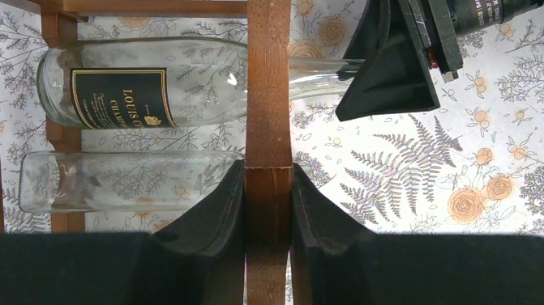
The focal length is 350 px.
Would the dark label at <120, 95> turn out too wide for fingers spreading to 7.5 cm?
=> no
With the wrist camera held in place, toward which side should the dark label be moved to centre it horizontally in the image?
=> right
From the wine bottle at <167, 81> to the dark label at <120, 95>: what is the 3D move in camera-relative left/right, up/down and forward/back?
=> left: 3.4 cm, then down: 1.1 cm, then back: 0.6 cm
